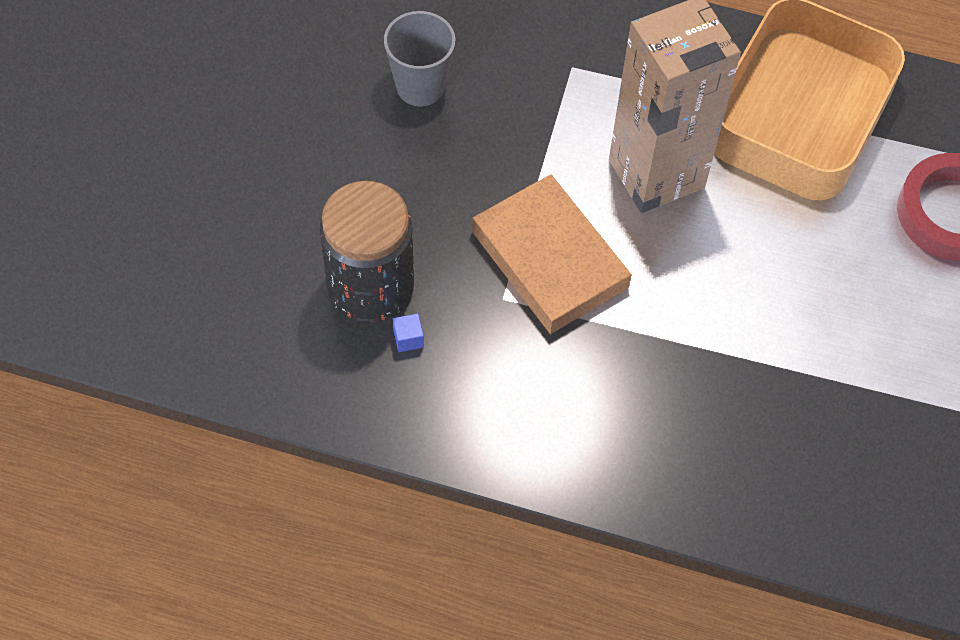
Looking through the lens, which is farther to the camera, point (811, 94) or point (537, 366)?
point (811, 94)

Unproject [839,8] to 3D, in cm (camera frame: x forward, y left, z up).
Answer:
(267.9, -59.2, 51.3)

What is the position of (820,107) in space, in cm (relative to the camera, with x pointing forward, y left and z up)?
(162.5, -34.0, 21.2)

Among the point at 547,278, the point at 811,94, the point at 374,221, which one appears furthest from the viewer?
the point at 811,94

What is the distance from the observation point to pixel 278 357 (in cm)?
148.8

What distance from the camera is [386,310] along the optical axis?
4.881ft

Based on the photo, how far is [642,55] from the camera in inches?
55.44

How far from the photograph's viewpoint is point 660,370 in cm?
149.0

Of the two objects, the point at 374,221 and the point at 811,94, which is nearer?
the point at 374,221

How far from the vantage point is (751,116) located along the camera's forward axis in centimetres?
161.9

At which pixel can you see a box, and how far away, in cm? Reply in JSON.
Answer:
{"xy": [672, 102], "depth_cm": 141.0}

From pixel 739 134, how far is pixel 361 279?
0.398 metres

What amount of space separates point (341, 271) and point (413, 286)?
0.342ft

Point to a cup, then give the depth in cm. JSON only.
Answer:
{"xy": [419, 48], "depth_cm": 161.7}

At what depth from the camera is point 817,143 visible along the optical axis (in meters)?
1.605

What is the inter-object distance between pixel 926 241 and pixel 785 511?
30.9cm

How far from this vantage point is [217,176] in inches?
62.11

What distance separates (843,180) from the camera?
1560mm

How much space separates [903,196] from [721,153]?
0.584 ft
